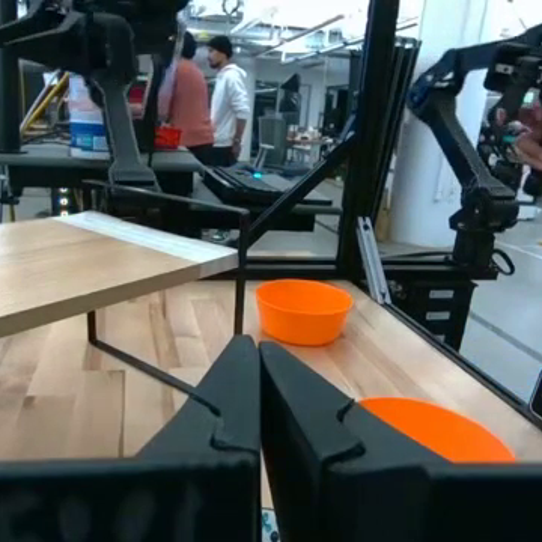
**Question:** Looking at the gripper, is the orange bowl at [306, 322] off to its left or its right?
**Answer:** Going by the photo, right.

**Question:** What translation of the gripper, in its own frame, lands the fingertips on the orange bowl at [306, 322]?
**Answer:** Go 8.6 cm to the right, 17.7 cm down and 39.1 cm forward.

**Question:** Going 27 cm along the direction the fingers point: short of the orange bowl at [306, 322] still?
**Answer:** Yes.

